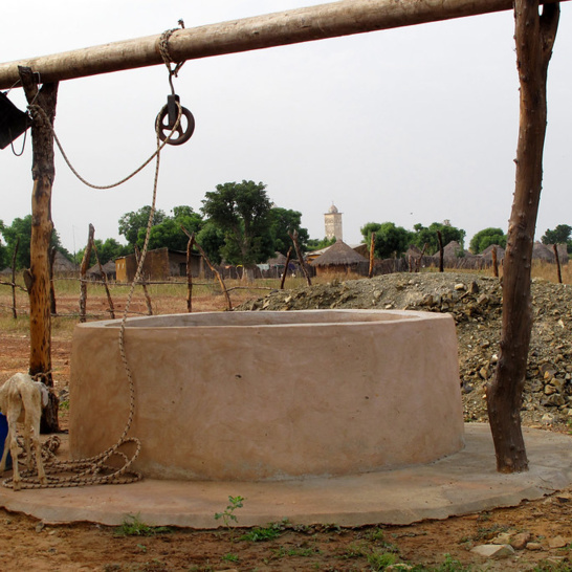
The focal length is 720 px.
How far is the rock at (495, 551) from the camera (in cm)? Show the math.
Opposite edges: (470, 550), (514, 550)
Actual span ≈ 18.5 cm
Span in the image = 514 - 470 = 44 px
Distance = focal length · actual span / span in the image = 720 · 18.5 / 44 = 302.7 cm
